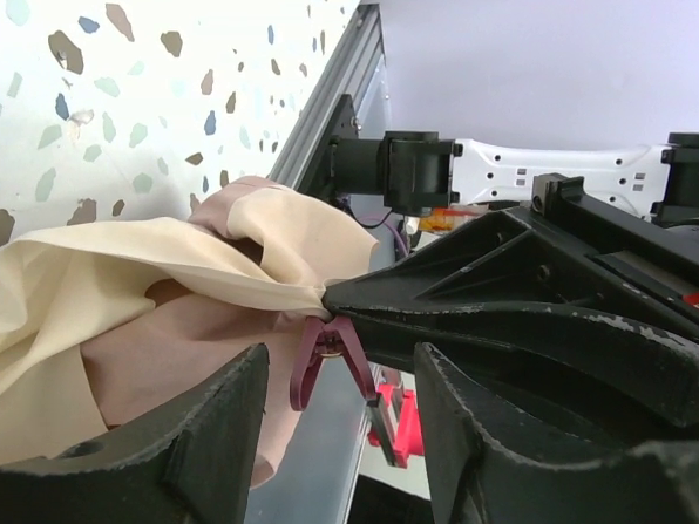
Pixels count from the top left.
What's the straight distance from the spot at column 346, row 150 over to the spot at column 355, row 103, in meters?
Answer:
0.141
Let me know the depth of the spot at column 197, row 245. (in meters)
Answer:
0.169
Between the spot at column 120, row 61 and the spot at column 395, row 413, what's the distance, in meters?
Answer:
0.931
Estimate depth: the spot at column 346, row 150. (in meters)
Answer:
0.512
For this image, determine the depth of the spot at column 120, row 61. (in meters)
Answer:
0.241
